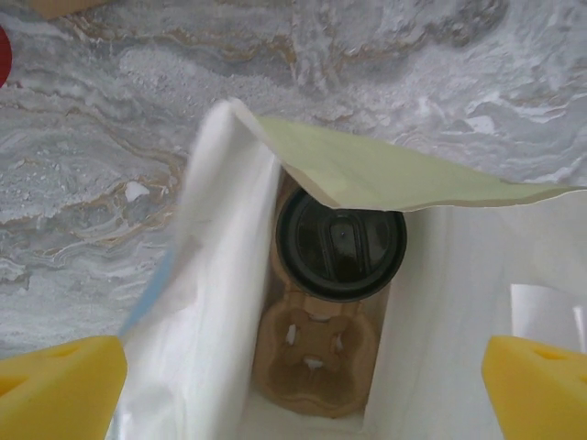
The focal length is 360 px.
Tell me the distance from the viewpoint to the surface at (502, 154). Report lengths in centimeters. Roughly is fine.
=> 39
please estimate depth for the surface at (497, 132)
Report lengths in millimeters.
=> 389
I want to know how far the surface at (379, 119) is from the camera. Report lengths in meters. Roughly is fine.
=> 0.37
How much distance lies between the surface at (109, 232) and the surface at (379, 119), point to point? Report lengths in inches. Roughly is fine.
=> 11
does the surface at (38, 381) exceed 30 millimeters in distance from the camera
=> yes
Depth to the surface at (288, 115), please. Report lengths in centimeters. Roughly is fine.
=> 36
